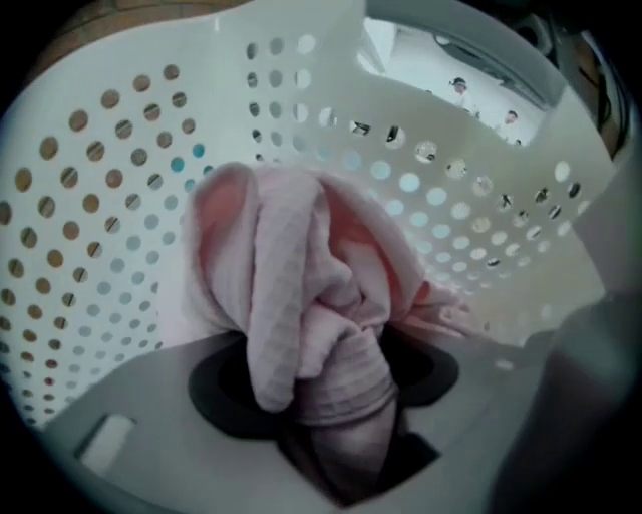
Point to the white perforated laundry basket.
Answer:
[101, 201]

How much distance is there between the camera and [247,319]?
79 millimetres
